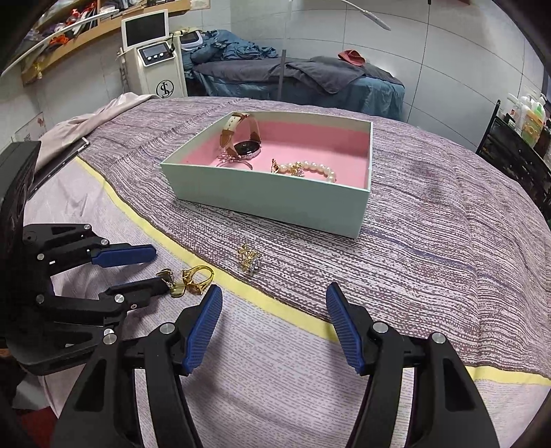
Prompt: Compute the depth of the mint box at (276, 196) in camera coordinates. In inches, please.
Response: It's about 6.4 in away.

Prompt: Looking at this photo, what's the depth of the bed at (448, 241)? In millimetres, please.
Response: The depth is 149 mm.

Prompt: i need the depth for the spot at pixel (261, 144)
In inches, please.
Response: That's 11.2 in.

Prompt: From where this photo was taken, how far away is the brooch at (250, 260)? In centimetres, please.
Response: The depth is 15.2 cm.

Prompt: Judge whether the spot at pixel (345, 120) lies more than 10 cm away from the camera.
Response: Yes

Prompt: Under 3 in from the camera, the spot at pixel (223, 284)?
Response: No

